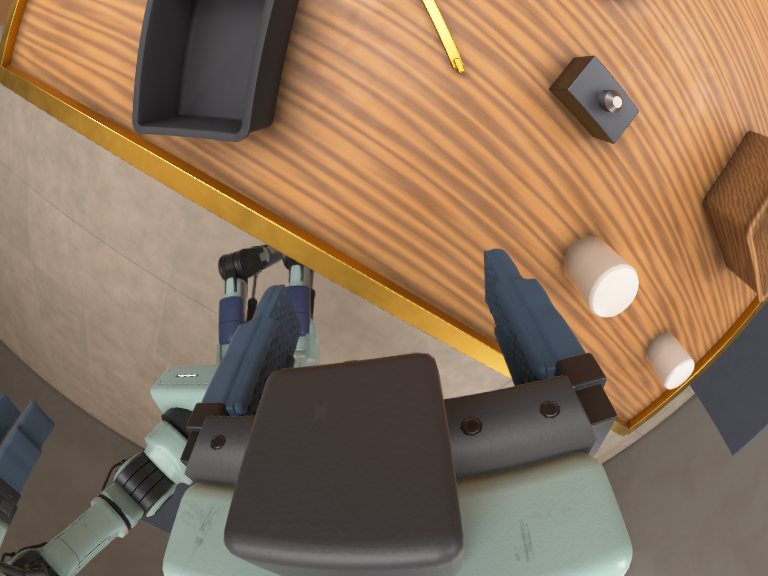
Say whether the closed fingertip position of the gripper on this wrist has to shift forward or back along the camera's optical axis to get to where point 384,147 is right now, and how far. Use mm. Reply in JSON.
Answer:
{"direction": "forward", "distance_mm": 205}

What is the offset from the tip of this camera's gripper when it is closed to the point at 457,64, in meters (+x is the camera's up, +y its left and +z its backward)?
(0.245, -0.079, -0.139)

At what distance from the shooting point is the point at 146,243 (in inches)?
49.92

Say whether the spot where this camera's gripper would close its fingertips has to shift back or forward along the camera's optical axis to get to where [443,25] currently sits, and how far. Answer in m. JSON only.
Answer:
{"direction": "forward", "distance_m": 0.119}

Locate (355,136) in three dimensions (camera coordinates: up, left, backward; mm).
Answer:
(176, 33, -356)

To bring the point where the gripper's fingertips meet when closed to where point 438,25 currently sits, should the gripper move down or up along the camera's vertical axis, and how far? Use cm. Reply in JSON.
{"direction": "up", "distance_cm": 28.7}

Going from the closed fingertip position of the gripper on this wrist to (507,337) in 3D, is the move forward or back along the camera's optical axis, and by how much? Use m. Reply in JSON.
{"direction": "back", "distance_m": 0.034}

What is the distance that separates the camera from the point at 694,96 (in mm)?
273

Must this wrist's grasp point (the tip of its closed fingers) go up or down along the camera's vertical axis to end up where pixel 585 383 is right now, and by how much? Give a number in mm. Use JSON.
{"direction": "down", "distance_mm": 23}

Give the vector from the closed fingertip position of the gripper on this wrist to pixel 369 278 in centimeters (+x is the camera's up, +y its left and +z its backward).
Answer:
(1.4, 2.0, -27.3)

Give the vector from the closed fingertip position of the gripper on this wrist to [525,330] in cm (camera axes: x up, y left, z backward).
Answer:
(-1.2, -4.4, 6.0)

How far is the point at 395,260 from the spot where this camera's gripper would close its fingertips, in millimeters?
289

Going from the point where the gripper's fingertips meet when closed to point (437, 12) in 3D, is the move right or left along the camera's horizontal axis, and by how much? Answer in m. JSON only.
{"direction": "right", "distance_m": 0.057}

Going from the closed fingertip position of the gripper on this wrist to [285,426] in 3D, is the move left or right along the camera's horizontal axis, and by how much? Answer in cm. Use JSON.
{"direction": "left", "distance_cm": 1.6}

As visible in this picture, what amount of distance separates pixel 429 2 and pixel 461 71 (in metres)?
0.090

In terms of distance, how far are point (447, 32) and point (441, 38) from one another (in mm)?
10

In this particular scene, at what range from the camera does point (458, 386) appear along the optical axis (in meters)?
1.706

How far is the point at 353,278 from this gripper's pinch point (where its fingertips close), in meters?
0.277

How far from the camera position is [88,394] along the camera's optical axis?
6.827 ft
